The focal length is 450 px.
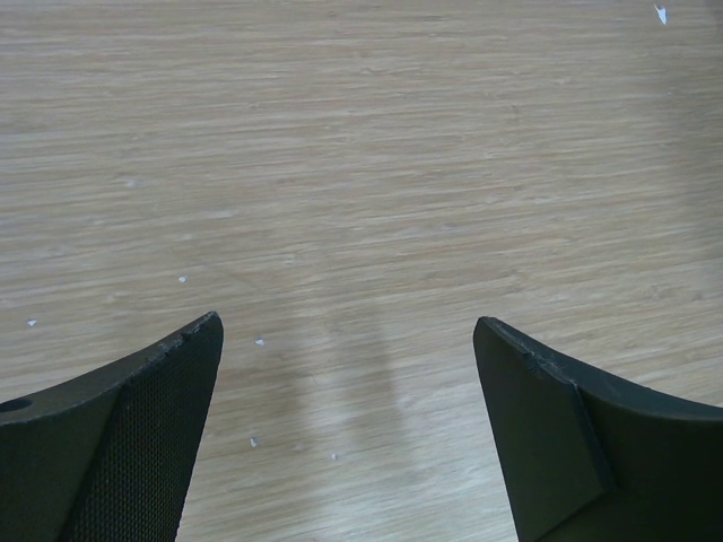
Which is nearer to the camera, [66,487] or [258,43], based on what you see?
[66,487]

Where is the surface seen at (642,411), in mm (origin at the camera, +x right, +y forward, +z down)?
(44, 69, 22)

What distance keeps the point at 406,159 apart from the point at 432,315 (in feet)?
0.370

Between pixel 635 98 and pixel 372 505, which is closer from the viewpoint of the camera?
pixel 372 505

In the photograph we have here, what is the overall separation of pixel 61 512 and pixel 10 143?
0.951 feet

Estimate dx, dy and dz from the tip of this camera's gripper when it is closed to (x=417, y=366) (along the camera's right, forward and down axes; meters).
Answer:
(0.037, 0.121, 0.038)

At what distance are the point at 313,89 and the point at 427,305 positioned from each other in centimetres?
17.5

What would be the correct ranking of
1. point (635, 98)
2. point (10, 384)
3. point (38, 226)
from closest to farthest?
point (10, 384), point (38, 226), point (635, 98)

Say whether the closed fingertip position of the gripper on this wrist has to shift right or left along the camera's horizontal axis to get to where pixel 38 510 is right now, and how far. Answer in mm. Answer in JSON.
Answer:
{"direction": "left", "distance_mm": 43}

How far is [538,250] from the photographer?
0.309 metres

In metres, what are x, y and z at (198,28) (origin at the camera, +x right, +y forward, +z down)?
(-0.119, 0.319, -0.178)

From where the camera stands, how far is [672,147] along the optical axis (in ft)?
1.178

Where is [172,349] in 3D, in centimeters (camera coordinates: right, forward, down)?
(-4.8, 11.1, 1.9)

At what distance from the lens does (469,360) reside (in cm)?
27.7

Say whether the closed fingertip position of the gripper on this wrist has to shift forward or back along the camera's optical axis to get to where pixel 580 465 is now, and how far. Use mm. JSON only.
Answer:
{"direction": "back", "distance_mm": 67}

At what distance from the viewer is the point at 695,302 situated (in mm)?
317

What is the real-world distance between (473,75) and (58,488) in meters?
0.364

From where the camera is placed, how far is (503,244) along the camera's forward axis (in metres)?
0.306

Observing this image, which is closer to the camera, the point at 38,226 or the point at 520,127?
the point at 38,226

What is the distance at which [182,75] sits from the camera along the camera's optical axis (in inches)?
12.01

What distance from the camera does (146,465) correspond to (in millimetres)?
93

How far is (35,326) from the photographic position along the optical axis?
0.792ft

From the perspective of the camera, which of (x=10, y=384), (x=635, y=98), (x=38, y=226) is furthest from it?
(x=635, y=98)

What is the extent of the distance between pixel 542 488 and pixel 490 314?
0.644 feet

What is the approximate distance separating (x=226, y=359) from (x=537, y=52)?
342 mm

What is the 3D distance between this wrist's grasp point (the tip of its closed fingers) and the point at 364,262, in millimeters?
138

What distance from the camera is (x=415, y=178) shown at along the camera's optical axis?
12.22 inches
